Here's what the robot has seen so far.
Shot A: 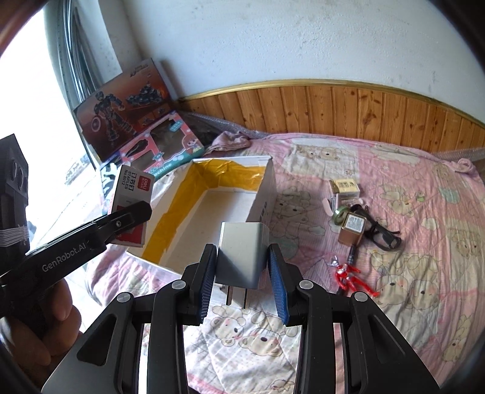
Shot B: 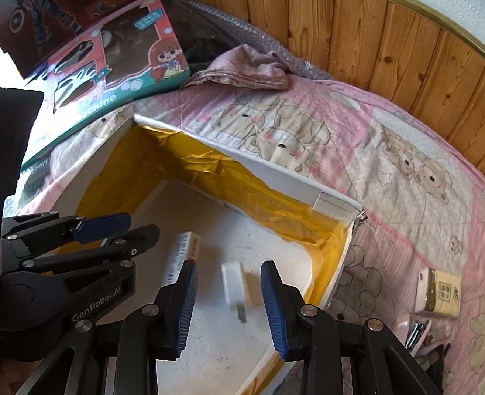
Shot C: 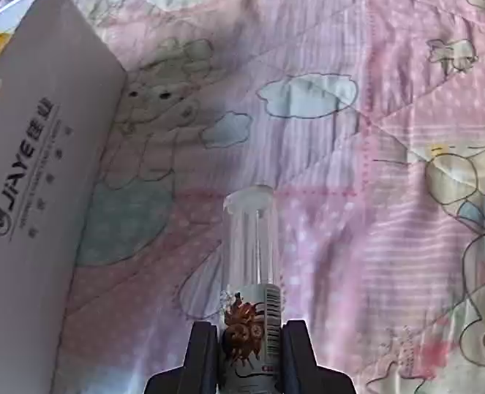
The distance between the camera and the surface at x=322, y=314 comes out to 8.6 inches.
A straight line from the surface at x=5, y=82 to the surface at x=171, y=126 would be 5.1 inches long.
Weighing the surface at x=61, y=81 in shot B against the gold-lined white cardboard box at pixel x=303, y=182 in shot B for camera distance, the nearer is the gold-lined white cardboard box at pixel x=303, y=182 in shot B.
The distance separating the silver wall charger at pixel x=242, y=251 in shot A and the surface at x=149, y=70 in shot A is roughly 35.8 inches.
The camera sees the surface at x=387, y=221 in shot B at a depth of 10.0 inches.
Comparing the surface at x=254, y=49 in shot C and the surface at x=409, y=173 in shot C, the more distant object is the surface at x=254, y=49 in shot C.
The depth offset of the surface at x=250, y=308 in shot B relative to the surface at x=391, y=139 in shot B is -4.0 inches.
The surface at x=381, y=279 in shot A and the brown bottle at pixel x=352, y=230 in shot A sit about 4.8 inches from each other.
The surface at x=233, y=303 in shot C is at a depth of 4.8 inches.
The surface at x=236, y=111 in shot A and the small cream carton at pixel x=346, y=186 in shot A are 21.4 inches apart.
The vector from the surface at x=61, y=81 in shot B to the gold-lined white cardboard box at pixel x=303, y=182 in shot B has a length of 21.6 inches.
